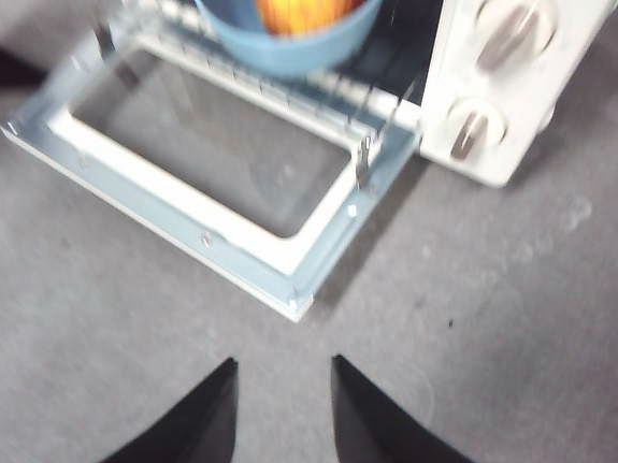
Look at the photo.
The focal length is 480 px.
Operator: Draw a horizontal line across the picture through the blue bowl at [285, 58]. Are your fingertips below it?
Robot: yes
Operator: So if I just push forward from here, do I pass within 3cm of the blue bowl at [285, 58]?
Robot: no
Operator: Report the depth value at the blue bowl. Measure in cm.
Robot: 29.8cm
